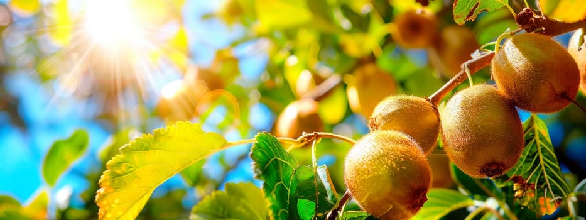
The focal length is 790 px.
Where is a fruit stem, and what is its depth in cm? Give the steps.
Location: (461, 76)
Edge pixels: (430, 101), (493, 52)
Size in pixels = √((493 − 430)² + (101 − 52)²) = 80 px
Real size ≈ 5.3 cm
Distance from the camera = focal length × real size ÷ size in pixels = 790 × 5.3 ÷ 80 = 52.3 cm
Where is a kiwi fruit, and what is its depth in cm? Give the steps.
Location: (482, 131)
Edge pixels: (468, 87), (495, 175)
Size in pixels = √((495 − 468)² + (175 − 87)²) = 92 px
Real size ≈ 5.6 cm
Distance from the camera = focal length × real size ÷ size in pixels = 790 × 5.6 ÷ 92 = 48.1 cm
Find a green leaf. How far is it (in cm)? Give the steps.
Location: (539, 170)
Edge pixels: (531, 115), (546, 214)
Size in pixels = √((546 − 531)² + (214 − 115)²) = 100 px
Real size ≈ 7.1 cm
Distance from the camera = focal length × real size ÷ size in pixels = 790 × 7.1 ÷ 100 = 56.1 cm
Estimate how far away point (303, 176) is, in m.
0.497
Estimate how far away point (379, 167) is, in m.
0.451
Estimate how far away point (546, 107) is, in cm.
48.3
